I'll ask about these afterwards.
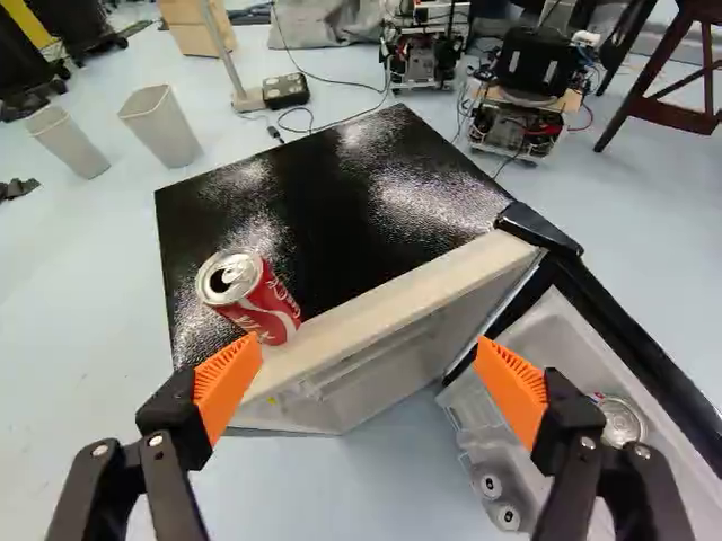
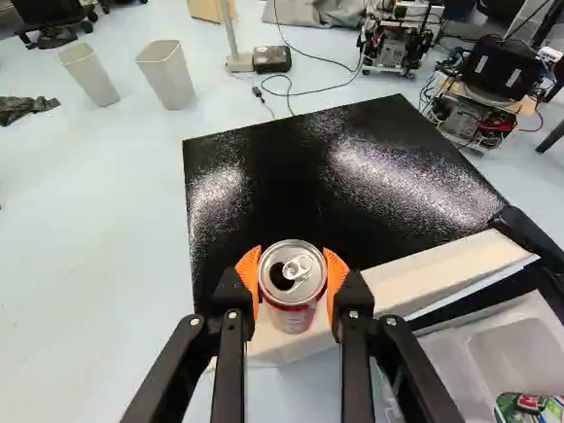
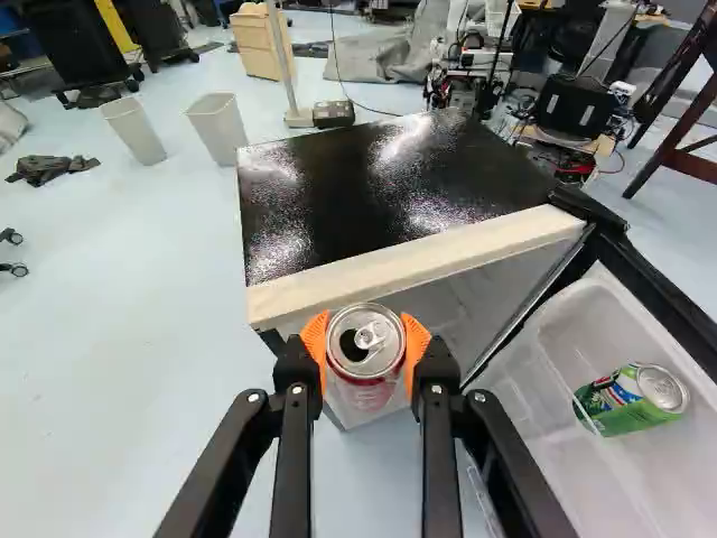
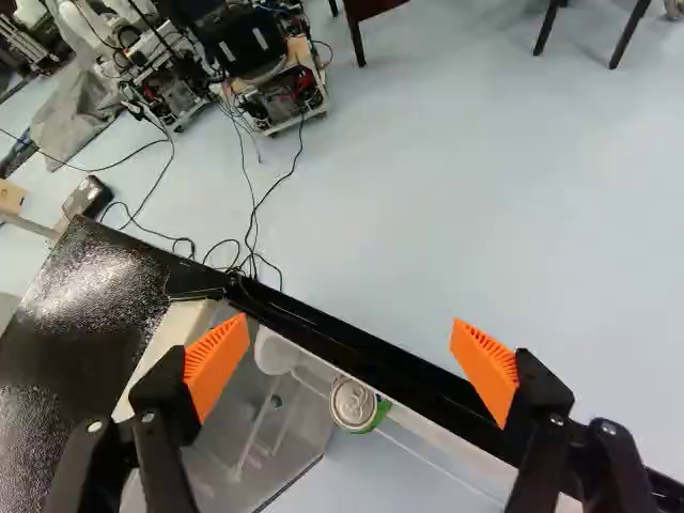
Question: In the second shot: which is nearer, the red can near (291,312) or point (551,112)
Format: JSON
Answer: {"value": "red can near (291,312)"}

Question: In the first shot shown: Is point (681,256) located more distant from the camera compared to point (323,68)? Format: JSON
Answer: {"value": false}

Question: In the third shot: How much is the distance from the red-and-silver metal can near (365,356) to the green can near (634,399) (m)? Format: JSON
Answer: {"value_m": 0.31}

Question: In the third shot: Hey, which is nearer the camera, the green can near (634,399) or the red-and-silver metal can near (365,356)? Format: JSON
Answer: {"value": "red-and-silver metal can"}

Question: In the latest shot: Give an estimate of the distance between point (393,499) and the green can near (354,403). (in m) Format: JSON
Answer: {"value_m": 0.84}

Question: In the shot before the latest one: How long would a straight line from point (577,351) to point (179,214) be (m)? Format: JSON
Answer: {"value_m": 2.03}

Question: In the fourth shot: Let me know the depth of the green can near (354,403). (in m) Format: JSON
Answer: {"value_m": 0.27}

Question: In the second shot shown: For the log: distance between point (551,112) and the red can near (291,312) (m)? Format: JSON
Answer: {"value_m": 2.71}

